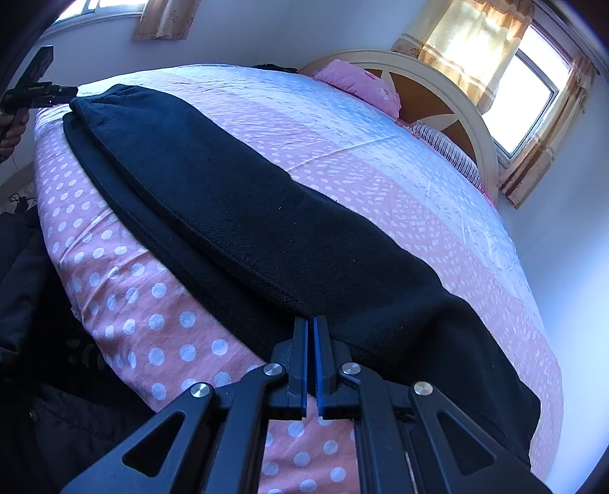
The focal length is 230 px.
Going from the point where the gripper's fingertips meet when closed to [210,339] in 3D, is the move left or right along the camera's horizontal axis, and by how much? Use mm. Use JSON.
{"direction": "left", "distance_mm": 53}

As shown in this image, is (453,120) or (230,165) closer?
(230,165)

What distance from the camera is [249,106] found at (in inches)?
15.26

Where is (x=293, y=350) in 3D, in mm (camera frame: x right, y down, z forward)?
(-5, 35, 87)

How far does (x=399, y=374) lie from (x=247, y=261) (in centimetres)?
11.8

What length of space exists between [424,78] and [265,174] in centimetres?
180.8

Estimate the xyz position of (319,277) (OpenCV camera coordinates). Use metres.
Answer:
(0.009, 0.010, 0.145)

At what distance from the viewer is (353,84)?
1084mm

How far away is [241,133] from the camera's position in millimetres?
293

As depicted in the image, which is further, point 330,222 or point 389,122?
point 389,122

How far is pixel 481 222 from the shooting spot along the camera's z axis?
59.4 centimetres

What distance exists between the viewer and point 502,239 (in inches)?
25.91

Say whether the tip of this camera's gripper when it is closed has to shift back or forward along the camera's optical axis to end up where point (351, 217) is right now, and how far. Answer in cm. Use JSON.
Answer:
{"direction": "forward", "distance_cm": 5.6}

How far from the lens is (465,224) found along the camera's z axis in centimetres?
47.3

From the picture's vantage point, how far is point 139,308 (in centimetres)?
10.7

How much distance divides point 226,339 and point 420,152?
956 mm

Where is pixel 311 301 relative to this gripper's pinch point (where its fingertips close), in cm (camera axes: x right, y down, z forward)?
(0.2, -1.4, 0.4)

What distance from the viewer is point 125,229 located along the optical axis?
0.13m

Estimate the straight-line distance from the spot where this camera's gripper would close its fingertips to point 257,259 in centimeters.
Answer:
4.9

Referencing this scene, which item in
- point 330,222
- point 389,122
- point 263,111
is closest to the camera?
point 330,222

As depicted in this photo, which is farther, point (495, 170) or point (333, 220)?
point (495, 170)

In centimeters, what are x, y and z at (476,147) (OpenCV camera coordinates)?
(126.1, -84.9, 122.4)

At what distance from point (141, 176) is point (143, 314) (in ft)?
0.39

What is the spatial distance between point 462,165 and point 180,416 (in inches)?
63.74

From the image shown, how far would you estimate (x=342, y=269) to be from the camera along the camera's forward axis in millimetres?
154

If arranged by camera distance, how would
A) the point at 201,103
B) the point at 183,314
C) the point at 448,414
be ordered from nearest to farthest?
1. the point at 448,414
2. the point at 183,314
3. the point at 201,103

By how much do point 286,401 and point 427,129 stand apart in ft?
5.54
